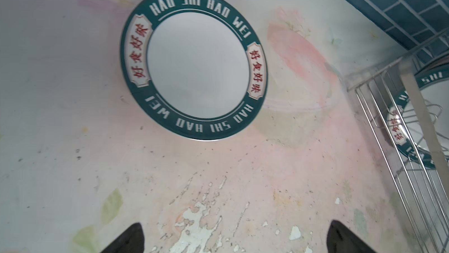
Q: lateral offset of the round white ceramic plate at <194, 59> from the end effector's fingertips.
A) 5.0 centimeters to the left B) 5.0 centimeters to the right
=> A
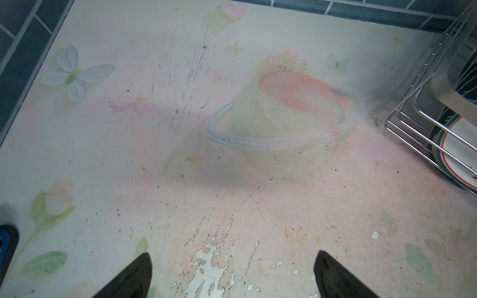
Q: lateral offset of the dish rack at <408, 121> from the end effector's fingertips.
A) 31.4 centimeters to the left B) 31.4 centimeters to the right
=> B
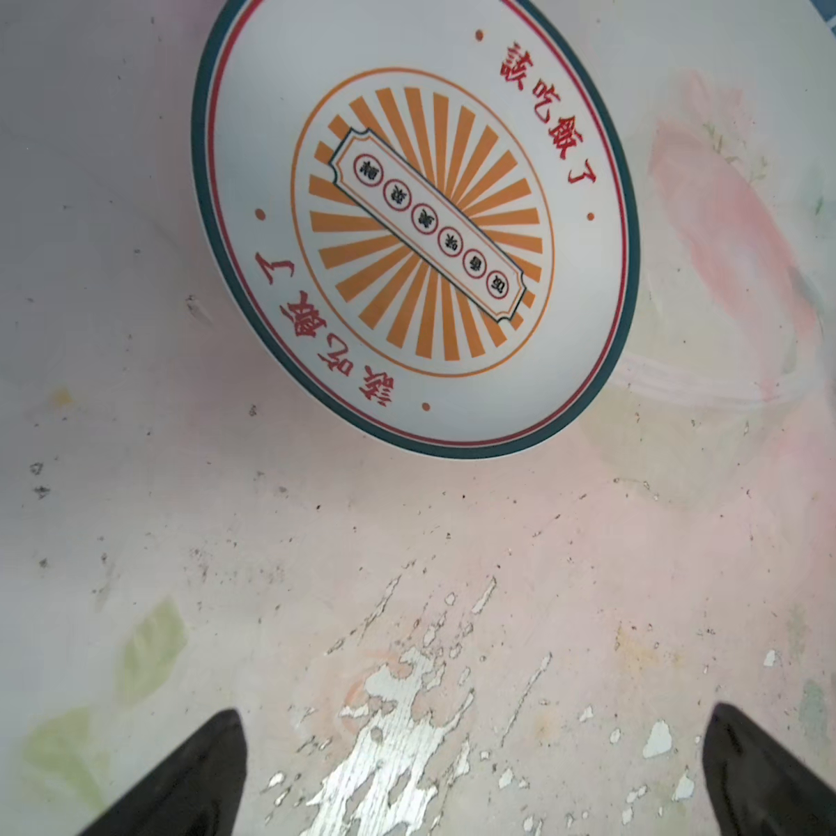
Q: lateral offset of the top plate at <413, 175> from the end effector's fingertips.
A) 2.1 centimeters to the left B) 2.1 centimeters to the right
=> A
